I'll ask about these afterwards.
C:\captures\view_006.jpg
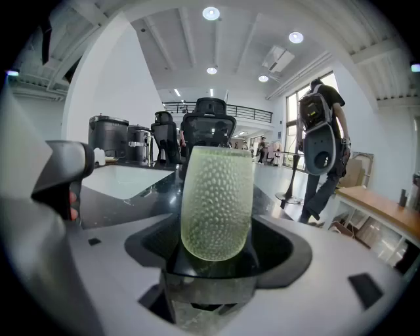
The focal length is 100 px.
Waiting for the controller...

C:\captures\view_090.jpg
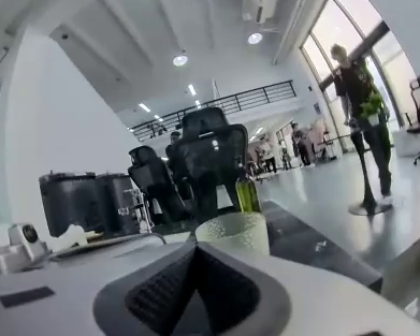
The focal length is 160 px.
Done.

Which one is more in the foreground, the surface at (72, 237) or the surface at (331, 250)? The surface at (331, 250)
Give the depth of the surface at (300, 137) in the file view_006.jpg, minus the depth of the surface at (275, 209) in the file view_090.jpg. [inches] 19.1 inches
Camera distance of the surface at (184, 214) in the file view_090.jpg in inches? 53.8 inches
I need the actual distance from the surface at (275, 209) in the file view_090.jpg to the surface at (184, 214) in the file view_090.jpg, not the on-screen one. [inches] 39.2 inches
